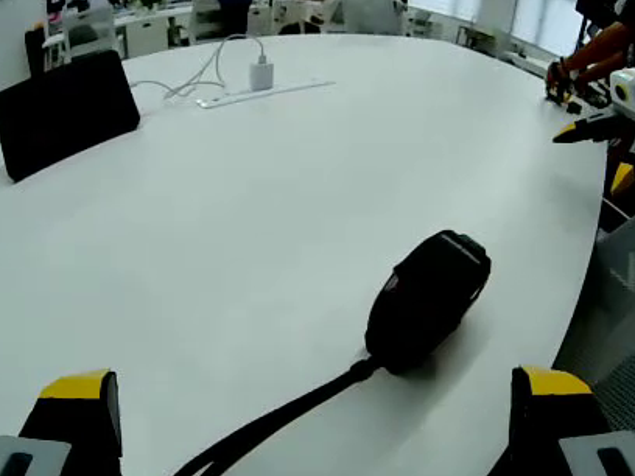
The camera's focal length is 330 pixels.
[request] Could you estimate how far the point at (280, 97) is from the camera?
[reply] It's roughly 54.7 centimetres from the lens.
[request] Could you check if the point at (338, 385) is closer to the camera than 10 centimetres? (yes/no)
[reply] no
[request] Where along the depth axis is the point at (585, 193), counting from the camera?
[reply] Depth: 41.9 centimetres.
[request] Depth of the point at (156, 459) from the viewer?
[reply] 14.8 centimetres from the camera.
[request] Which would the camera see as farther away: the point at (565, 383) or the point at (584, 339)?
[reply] It's the point at (584, 339).
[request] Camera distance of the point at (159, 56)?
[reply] Depth: 76.7 centimetres.
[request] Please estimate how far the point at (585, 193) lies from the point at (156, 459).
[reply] Approximately 64.1 centimetres.
